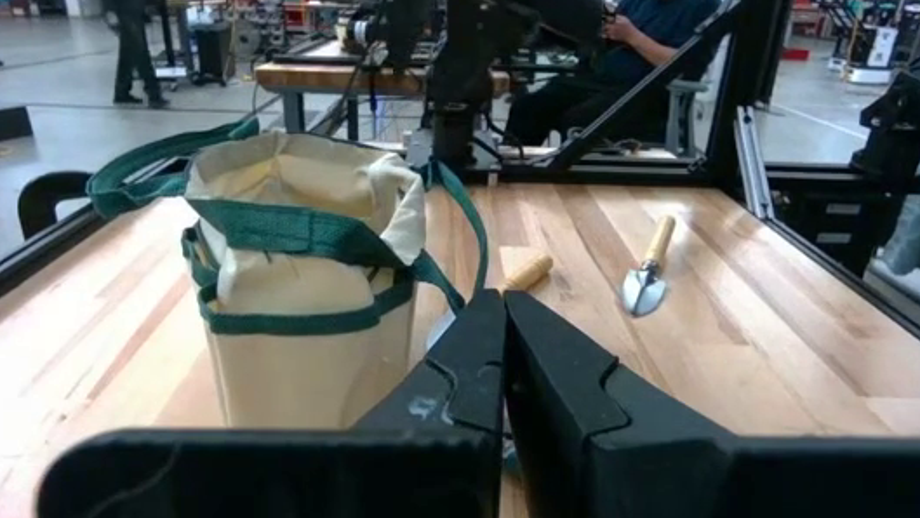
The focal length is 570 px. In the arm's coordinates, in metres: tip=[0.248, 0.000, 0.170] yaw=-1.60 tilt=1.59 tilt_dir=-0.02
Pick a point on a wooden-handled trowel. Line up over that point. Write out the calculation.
Wooden-handled trowel: at (644, 285)
Spot straight below the gripper: below the picture
Gap right in the picture ≈ 0.164 m
Gap up in the picture ≈ 0.370 m
Picture right, in the arm's axes = (cos(yaw), sin(yaw)) = (cos(-1.60), sin(-1.60)) = (-0.029, -1.000)
Picture up, in the arm's axes = (-sin(yaw), cos(yaw)) = (1.000, -0.029)
Move = gap right × picture right + gap up × picture up = 0.164 × (-0.029, -1.000) + 0.370 × (1.000, -0.029) = (0.365, -0.175) m
Goal = tip + move = (0.248, 0.000) + (0.365, -0.175) = (0.613, -0.175) m
Length of the move = √(0.365² + (-0.175)²) = 0.405 m
Lined up already (within 0.02 m)? 0.405 ≥ 0.02, so no
